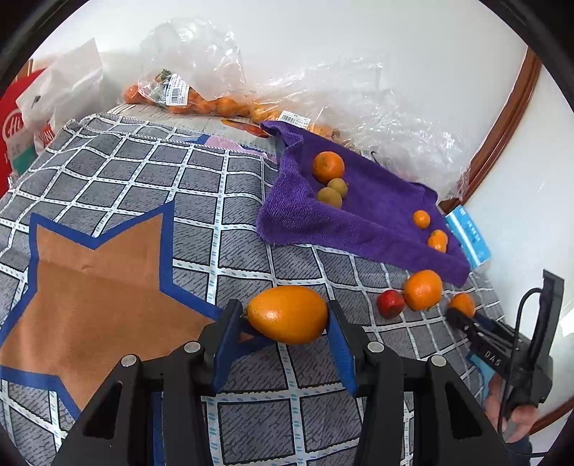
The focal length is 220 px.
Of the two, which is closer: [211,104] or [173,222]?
[173,222]

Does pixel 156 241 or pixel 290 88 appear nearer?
pixel 156 241

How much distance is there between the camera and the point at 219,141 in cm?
24.5

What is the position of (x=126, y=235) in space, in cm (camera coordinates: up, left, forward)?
(0.9, 10.3, 11.7)

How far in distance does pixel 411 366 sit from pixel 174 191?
0.193 metres

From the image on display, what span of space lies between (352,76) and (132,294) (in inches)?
17.97

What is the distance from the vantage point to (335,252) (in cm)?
19.4

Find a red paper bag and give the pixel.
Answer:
[18, 132]

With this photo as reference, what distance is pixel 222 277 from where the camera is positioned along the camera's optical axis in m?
0.131

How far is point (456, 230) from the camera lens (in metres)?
0.403

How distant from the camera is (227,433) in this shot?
0.072m

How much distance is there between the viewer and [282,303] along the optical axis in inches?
4.13

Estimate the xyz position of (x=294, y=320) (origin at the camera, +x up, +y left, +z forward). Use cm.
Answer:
(-3.4, -0.5, 10.2)

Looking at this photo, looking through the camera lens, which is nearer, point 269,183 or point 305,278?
point 305,278

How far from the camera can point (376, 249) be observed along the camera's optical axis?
19.8 cm

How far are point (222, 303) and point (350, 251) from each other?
5.04 inches

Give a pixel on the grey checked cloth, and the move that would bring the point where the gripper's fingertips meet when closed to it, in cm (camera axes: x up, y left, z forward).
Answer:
[143,186], offset (8.7, 11.7, 2.2)

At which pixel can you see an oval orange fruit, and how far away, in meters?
(287, 314), 0.102 meters

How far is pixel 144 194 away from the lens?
0.148 metres

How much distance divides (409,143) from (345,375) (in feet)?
1.460
